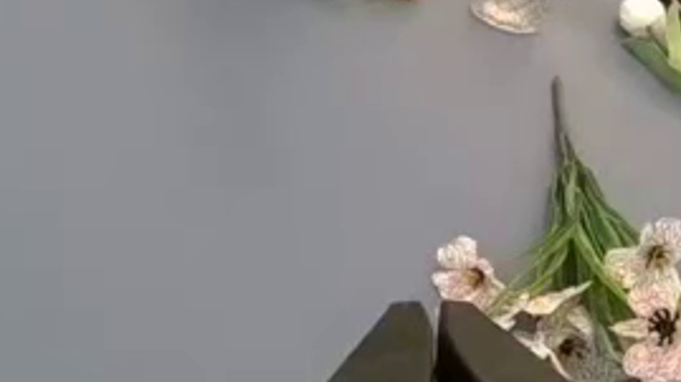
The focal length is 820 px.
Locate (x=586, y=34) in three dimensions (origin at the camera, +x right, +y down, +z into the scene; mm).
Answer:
(182, -116, 602)

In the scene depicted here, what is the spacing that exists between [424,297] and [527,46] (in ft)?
0.939

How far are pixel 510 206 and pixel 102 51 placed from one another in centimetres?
20.9

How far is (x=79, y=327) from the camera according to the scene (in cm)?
25.9

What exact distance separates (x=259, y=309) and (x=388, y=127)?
155 millimetres

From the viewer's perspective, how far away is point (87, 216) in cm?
30.2

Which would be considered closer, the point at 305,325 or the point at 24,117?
the point at 305,325

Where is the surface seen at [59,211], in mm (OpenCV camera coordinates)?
(-102, 7, 300)

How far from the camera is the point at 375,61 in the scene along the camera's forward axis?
469 millimetres

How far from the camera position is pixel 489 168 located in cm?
40.8

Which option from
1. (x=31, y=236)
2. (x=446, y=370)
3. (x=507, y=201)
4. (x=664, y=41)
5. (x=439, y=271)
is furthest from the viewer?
(x=664, y=41)

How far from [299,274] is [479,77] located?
0.232 metres

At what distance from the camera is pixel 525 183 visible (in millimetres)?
407

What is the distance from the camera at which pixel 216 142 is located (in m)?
0.362

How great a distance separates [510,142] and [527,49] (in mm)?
134

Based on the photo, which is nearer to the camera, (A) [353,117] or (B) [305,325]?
(B) [305,325]

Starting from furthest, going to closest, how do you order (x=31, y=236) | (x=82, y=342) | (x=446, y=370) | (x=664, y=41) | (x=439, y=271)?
(x=664, y=41), (x=439, y=271), (x=31, y=236), (x=82, y=342), (x=446, y=370)

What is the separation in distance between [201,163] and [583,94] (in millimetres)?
275

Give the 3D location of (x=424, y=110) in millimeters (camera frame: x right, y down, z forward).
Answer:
(45, -43, 438)

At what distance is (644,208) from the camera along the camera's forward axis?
1.375 feet

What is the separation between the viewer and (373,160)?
0.385m

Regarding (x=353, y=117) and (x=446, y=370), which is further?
(x=353, y=117)

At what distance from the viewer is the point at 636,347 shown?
0.916ft
